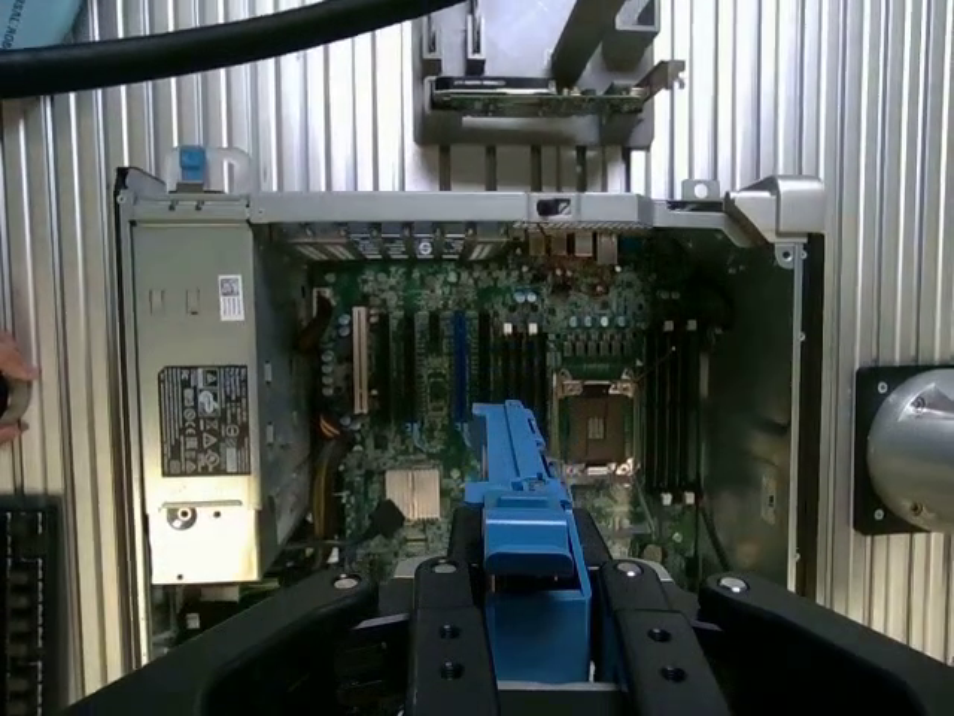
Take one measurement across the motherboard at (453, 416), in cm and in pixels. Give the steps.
Real span ≈ 31.7 cm
Edge pixels: (318, 416), (690, 416)
Apparent span = 690 − 318 = 372 px
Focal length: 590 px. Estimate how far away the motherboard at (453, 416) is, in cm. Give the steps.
Distance from the camera = focal length × real span / apparent span = 590 × 31.7 / 372 = 50.3 cm
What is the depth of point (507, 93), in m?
0.42
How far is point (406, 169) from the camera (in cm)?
49.7
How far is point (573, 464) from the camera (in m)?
0.51
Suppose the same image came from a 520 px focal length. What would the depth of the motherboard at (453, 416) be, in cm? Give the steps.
Distance from the camera = focal length × real span / apparent span = 520 × 31.7 / 372 = 44.3 cm
